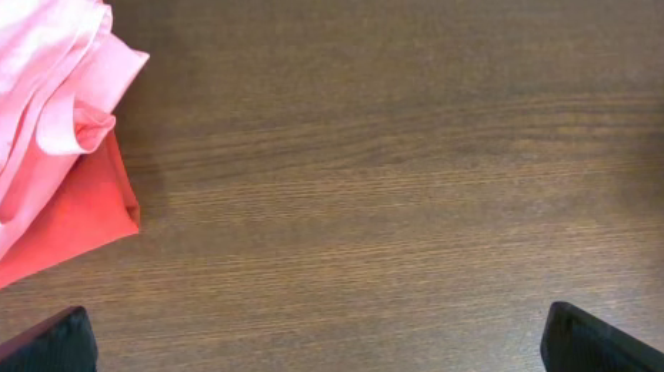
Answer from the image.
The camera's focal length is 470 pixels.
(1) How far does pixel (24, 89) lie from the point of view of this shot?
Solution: 23.5 cm.
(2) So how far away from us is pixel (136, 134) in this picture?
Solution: 30.8 cm.
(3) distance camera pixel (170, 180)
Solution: 30.3 cm.
